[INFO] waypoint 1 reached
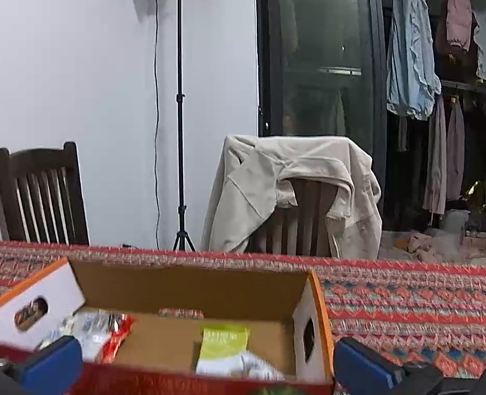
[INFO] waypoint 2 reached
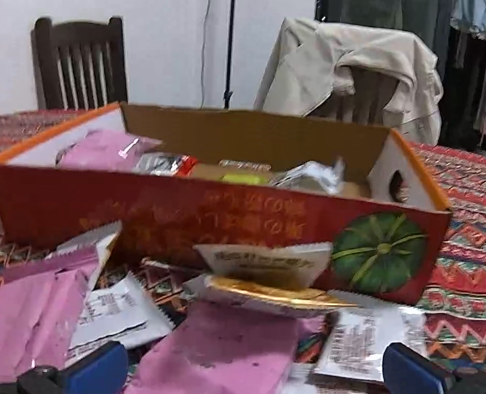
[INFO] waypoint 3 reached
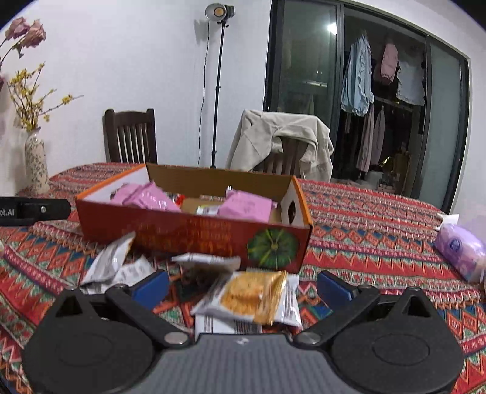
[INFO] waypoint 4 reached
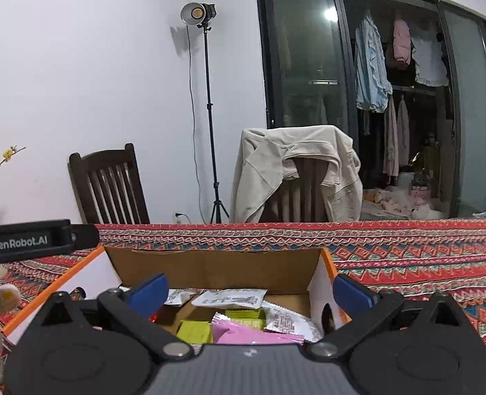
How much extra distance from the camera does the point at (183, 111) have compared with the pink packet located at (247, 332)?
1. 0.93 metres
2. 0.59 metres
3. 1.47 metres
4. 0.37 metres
3. 1.47 metres
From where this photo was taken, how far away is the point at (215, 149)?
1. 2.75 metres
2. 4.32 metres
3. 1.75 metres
3. 1.75 metres
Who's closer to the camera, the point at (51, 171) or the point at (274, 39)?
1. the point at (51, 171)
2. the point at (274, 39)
1. the point at (51, 171)
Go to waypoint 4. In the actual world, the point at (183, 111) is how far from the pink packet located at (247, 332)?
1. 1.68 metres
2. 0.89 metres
1. 1.68 metres
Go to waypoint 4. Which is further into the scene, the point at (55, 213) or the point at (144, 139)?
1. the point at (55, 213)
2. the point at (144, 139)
2. the point at (144, 139)
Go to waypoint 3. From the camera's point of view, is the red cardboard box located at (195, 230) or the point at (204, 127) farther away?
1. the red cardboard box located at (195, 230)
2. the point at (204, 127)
2. the point at (204, 127)
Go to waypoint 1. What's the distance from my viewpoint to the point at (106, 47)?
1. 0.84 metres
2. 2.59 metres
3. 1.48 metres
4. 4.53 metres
3. 1.48 metres
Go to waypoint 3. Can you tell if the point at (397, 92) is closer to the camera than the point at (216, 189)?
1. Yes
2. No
2. No
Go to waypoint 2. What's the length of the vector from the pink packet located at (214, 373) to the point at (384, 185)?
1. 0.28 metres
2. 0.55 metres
1. 0.28 metres
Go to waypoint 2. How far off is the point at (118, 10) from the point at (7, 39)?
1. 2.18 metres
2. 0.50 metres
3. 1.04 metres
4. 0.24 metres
2. 0.50 metres
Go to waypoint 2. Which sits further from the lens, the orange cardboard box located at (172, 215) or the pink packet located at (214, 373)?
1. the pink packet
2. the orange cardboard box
2. the orange cardboard box
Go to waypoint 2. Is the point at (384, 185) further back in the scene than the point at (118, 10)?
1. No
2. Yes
1. No
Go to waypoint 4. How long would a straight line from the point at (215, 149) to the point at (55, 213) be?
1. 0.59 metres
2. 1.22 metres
2. 1.22 metres
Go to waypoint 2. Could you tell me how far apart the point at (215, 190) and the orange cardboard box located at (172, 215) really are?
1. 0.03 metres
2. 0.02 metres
1. 0.03 metres
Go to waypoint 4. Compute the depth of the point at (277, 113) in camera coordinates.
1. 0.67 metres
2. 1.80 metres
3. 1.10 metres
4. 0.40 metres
2. 1.80 metres
